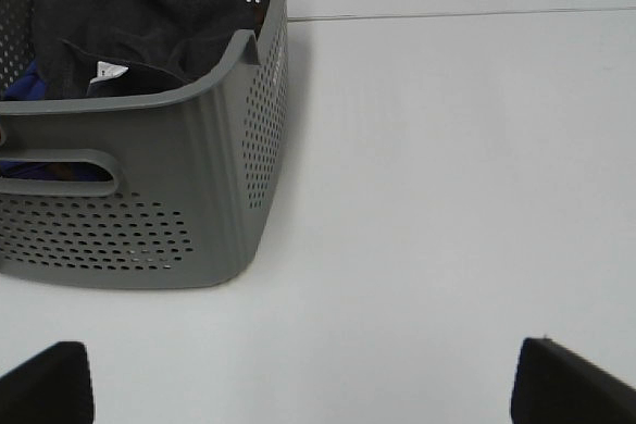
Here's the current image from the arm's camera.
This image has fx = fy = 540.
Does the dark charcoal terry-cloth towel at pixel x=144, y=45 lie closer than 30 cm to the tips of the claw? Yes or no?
No.
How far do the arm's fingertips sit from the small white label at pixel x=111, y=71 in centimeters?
Roughly 38.5 cm.
